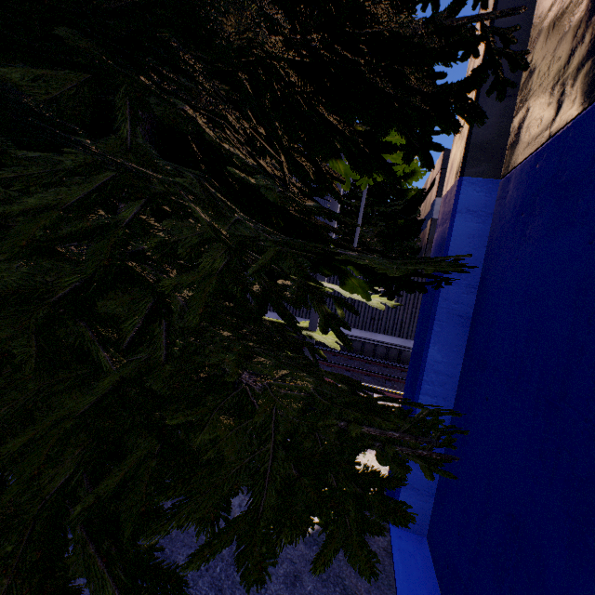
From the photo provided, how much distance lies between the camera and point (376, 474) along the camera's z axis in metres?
1.56

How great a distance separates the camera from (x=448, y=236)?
13.5 ft

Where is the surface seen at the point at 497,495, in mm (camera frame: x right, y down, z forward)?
(1774, 1758, 2635)

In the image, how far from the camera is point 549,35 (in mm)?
3279

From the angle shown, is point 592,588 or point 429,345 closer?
point 592,588

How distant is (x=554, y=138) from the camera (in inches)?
110

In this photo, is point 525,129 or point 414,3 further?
point 525,129

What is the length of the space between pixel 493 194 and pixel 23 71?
5007 mm

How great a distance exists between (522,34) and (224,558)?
7.45 m

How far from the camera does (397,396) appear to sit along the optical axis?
30.6ft

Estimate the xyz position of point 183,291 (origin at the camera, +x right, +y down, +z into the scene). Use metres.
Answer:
(-1.20, -0.06, 3.12)

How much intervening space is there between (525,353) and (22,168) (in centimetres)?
452

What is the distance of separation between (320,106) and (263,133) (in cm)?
171

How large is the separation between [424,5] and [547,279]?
9.69 feet

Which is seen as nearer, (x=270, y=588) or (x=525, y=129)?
(x=270, y=588)

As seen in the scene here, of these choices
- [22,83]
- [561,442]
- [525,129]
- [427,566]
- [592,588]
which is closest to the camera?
[592,588]

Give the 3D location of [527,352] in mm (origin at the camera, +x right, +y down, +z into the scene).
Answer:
(2002, 481, 2588)

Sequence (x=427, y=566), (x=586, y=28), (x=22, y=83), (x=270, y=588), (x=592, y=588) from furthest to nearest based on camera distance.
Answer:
(x=427, y=566), (x=270, y=588), (x=586, y=28), (x=22, y=83), (x=592, y=588)

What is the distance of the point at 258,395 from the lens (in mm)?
1714

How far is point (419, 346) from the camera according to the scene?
454 centimetres

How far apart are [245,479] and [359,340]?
10559 millimetres

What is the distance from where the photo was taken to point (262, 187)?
1.92m

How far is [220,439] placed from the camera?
1.36 meters
